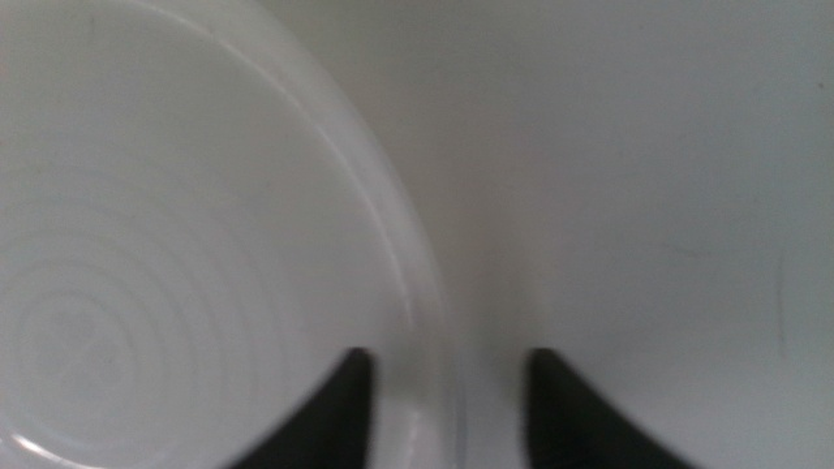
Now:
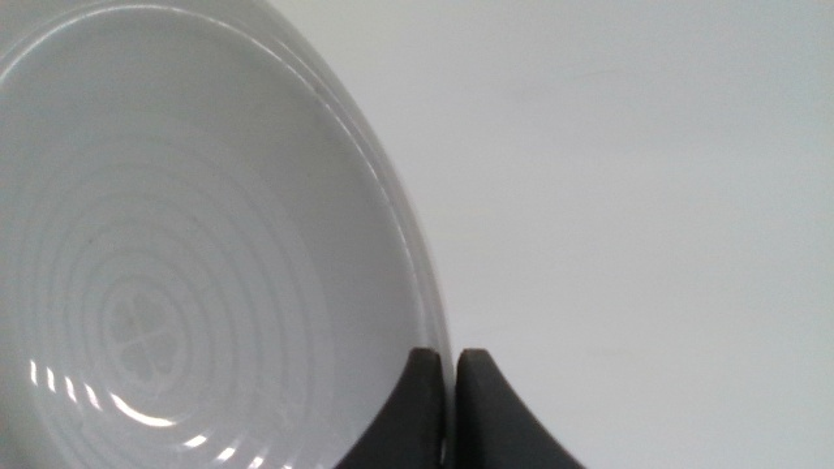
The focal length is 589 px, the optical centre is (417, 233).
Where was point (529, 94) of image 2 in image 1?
out of view
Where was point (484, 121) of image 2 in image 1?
out of view
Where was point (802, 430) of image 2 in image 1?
out of view
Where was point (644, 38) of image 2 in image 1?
out of view
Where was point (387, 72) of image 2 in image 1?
out of view
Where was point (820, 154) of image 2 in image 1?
out of view
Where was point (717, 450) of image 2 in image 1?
out of view
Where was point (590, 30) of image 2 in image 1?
out of view
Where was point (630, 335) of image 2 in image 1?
out of view
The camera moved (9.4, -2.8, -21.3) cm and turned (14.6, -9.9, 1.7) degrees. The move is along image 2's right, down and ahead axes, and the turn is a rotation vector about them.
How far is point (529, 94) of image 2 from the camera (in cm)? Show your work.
Same point in image 1: out of view, so can't triangulate
Estimated depth ≈ 30.3 cm
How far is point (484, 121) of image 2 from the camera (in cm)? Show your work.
Same point in image 1: out of view, so can't triangulate
Estimated depth ≈ 31.1 cm
